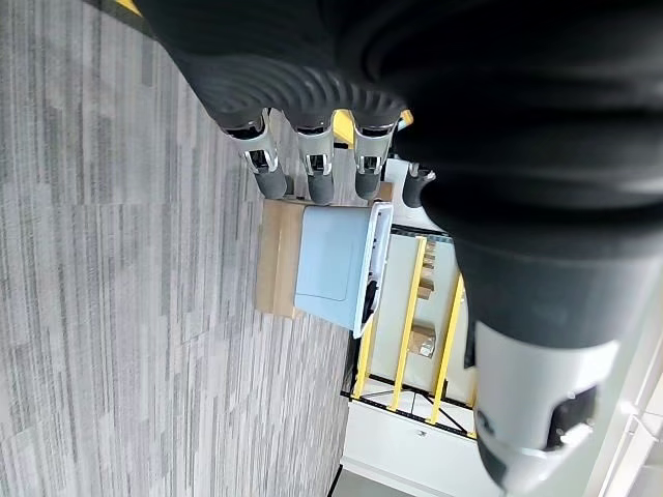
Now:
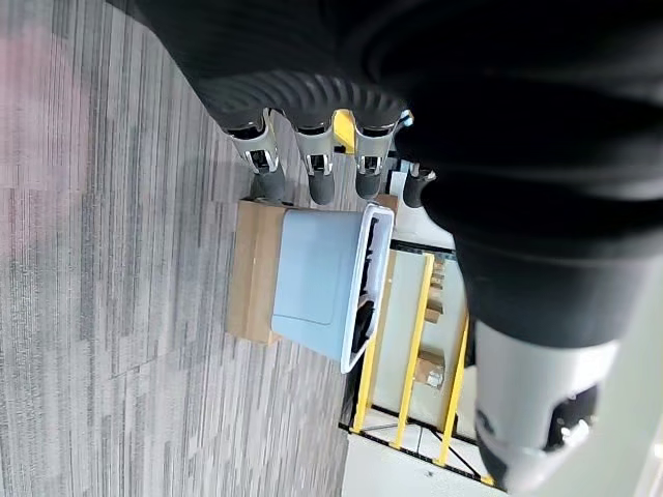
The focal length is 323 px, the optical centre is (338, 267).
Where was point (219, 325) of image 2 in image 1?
[250, 303]
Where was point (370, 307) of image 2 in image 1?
[374, 285]
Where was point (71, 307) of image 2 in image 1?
[156, 290]
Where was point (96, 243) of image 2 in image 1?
[171, 241]
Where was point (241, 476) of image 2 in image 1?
[266, 430]
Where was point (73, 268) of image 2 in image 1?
[156, 261]
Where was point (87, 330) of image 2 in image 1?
[165, 308]
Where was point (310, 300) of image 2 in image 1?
[327, 281]
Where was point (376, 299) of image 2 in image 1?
[378, 279]
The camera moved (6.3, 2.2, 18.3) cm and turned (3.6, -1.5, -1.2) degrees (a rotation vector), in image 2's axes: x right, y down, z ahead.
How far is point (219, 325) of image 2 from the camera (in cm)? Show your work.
In image 1: (250, 303)
Lens distortion: small
Without the rotation = (250, 303) rotated by (-3.6, 1.5, 1.2) degrees = (257, 322)
Parallax in x = 257 - 219 = 38 px
Pixels from centre = 257 - 338 = -81 px
Depth = (focal length * move right - pixels from centre * move ahead) / parallax = (323 * 6.3 - (-81) * 18.3) / 38 = (2034.9 - (-1482.3)) / 38 = 3517.2 / 38 = 92.6 cm
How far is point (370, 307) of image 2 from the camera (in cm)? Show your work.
In image 1: (374, 285)
Lens distortion: small
Without the rotation = (374, 285) rotated by (-3.6, 1.5, 1.2) degrees = (382, 306)
Parallax in x = 382 - 370 = 12 px
Pixels from centre = 382 - 338 = 44 px
Depth = (focal length * move right - pixels from centre * move ahead) / parallax = (323 * 6.3 - 44 * 18.3) / 12 = (2034.9 - 805.2) / 12 = 1229.7 / 12 = 102.5 cm
